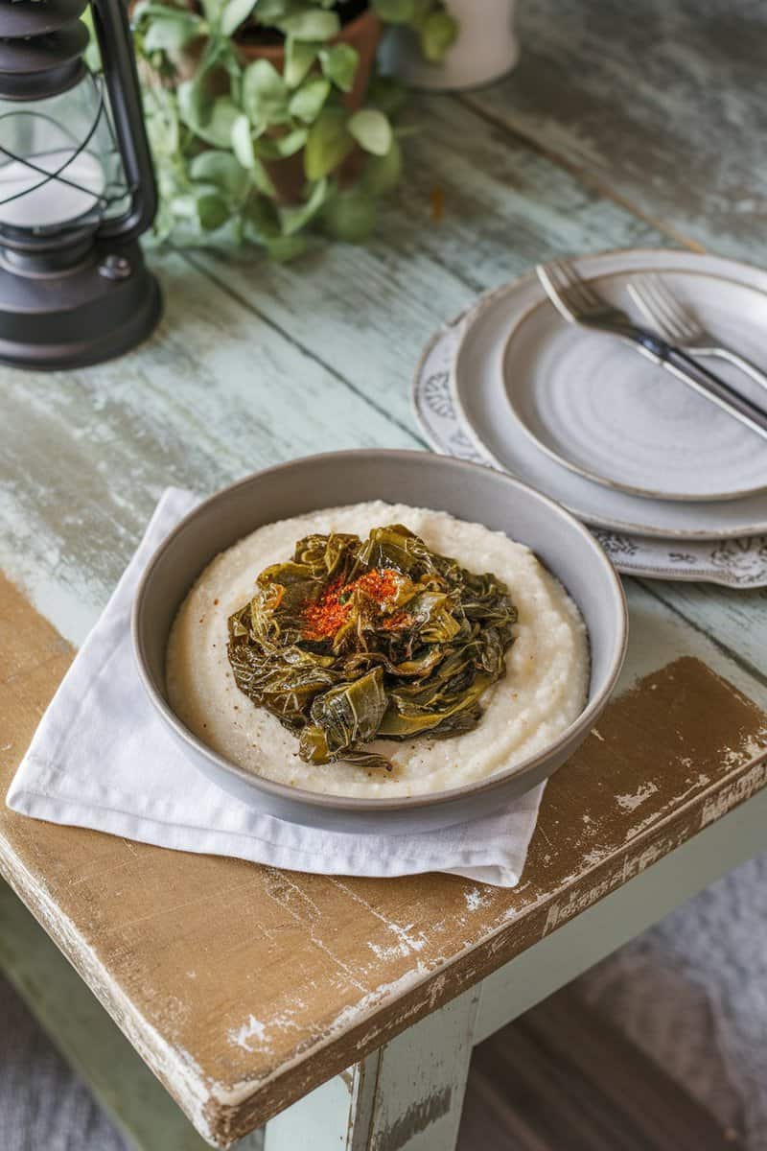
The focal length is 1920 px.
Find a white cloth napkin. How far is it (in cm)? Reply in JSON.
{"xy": [182, 806], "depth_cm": 77.0}
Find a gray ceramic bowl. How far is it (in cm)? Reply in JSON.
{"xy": [391, 488], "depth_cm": 86.1}
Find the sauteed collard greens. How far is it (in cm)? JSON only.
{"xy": [370, 644], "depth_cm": 76.4}
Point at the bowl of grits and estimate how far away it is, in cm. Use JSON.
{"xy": [378, 640], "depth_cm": 76.6}
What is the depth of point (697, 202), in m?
1.161
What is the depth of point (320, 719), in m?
0.744
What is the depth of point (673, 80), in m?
1.288
